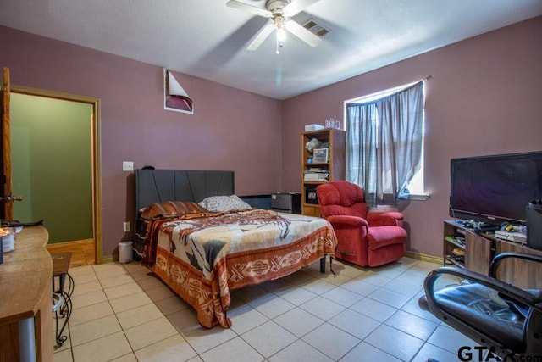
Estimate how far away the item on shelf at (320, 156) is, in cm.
400.4
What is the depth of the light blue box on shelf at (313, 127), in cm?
406.2
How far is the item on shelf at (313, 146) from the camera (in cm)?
414.8
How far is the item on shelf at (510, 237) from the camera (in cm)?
196.8
